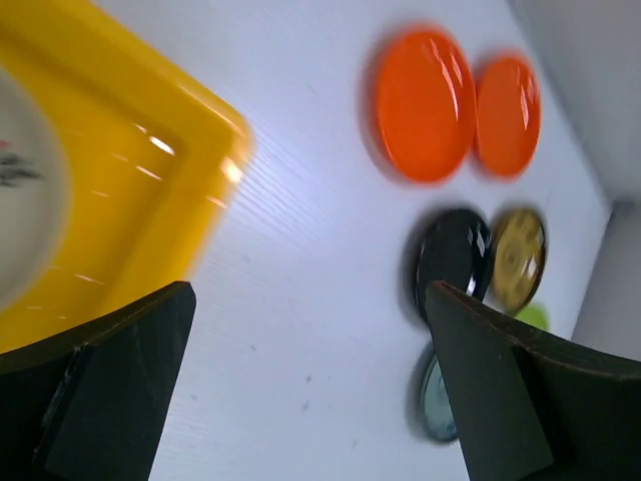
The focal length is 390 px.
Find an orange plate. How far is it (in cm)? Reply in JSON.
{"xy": [426, 102], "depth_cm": 38.2}
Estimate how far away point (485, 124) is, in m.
0.438
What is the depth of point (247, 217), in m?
0.293
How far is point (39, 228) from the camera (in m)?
0.204
